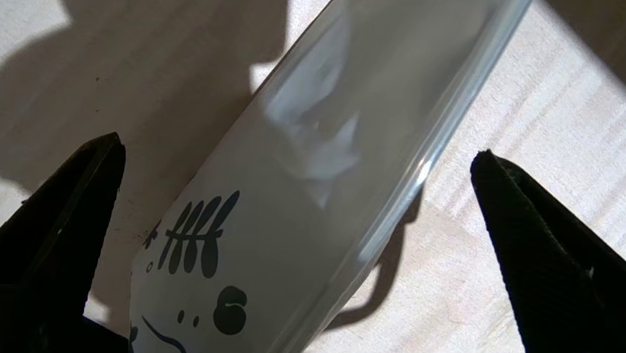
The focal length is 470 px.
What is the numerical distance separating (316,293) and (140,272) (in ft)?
0.292

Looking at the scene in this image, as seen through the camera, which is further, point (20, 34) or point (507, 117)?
point (507, 117)

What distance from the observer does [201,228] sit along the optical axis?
0.131m

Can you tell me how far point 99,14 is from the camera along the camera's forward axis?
5.62 inches

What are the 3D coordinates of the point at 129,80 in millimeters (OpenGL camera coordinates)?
(-62, 33, -151)

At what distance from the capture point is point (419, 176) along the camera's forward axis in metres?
0.093

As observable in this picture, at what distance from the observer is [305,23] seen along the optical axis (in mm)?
156

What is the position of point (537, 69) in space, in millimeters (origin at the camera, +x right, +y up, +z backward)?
(79, 38, -177)

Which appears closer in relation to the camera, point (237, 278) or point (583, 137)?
point (237, 278)

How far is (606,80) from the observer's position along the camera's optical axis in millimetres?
184

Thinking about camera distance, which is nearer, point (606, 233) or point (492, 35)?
point (492, 35)

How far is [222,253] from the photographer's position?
0.120 metres

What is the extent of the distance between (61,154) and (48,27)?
43mm

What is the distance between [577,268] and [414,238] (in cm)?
10.4

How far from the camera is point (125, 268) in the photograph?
17.6 centimetres

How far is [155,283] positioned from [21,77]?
3.22 inches

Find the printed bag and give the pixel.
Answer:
(301,199)

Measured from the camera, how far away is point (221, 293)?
115 millimetres
